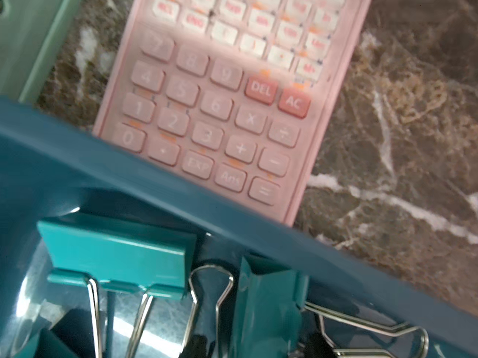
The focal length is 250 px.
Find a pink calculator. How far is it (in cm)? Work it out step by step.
Location: (227, 101)
Edges: (124, 32), (333, 106)
Span in the image = sqrt((333 - 124)^2 + (106 - 32)^2) = 222 px
Actual span ≈ 7.9 cm
Distance = focal length * actual span / span in the image = 250 * 7.9 / 222 = 8.9 cm
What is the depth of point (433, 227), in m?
0.111
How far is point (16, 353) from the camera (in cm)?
10.3
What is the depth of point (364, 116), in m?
0.108
